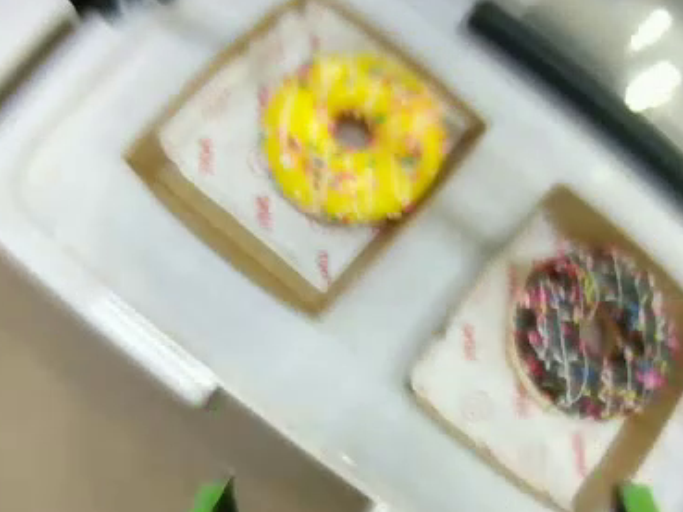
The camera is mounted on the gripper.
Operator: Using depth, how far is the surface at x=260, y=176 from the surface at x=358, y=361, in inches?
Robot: Close to 4.3 in.
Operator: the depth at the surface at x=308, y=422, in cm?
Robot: Close to 33.1 cm.
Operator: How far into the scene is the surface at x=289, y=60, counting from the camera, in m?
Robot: Roughly 0.370 m from the viewpoint.
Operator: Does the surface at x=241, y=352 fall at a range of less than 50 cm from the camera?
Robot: Yes
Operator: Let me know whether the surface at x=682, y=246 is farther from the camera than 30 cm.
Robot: Yes
